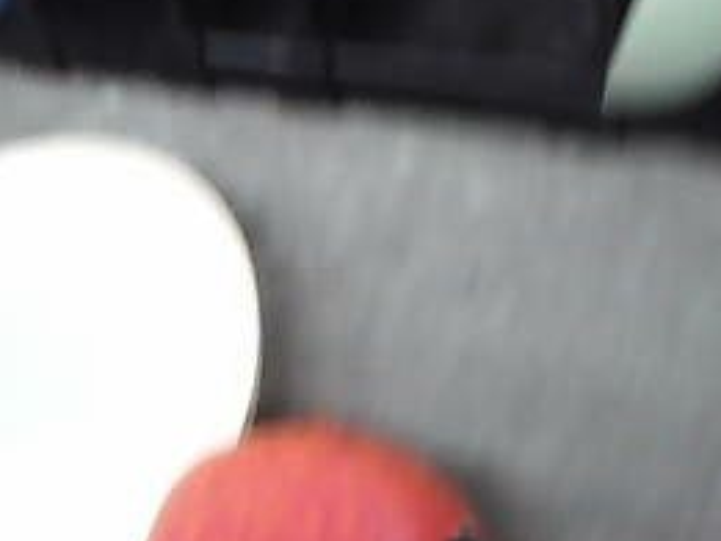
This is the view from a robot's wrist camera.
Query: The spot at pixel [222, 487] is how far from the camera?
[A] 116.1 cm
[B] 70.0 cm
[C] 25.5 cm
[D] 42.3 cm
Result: C
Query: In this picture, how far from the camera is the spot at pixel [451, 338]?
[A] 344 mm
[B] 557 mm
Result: A
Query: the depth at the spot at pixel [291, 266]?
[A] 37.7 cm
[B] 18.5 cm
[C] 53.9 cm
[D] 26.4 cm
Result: A
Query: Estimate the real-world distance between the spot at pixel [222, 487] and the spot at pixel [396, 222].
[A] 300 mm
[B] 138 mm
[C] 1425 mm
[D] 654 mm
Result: B
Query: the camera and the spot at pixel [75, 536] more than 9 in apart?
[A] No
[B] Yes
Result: B
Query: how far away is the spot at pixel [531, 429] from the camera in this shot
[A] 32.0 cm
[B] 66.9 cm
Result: A
